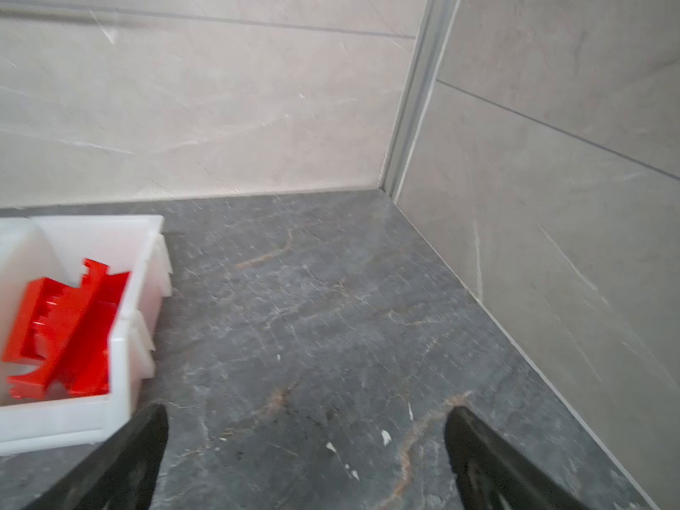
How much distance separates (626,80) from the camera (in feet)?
0.96

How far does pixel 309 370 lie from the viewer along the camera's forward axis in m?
0.28

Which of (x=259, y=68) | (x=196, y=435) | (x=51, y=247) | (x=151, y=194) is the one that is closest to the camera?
(x=196, y=435)

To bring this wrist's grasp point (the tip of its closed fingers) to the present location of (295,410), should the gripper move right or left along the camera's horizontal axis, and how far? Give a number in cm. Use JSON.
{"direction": "left", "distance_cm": 2.8}

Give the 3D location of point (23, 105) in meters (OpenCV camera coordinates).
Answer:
(-0.418, -0.186, 0.329)

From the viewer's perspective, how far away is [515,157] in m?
0.39

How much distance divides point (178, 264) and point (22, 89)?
0.967ft

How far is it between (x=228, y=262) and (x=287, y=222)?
4.72 inches

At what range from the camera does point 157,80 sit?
1.216 ft

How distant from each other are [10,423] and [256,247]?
0.892ft

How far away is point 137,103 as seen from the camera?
14.83 inches

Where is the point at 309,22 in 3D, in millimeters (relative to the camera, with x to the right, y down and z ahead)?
(-46, -311, 404)

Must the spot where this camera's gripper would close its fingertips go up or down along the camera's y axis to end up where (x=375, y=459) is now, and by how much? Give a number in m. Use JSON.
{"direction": "down", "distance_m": 0.102}

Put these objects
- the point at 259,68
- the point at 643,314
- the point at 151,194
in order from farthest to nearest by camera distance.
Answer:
the point at 151,194 > the point at 259,68 > the point at 643,314

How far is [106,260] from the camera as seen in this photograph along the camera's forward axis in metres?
0.28

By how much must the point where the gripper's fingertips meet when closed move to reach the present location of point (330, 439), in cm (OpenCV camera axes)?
(0.3, 9.2, 14.2)

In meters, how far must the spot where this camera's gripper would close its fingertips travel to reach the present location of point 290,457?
0.16

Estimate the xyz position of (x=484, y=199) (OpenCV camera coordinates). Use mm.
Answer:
(203, -74, 437)

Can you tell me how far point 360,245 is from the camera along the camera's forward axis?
17.06 inches

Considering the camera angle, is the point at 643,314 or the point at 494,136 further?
the point at 494,136

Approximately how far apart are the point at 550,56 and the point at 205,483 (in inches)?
20.02

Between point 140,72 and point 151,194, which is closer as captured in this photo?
point 140,72

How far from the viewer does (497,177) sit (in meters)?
0.41

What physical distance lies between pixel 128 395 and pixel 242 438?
0.09 m

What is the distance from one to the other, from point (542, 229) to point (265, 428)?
36.9cm

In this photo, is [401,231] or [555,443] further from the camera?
[401,231]

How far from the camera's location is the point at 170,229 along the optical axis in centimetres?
38.5
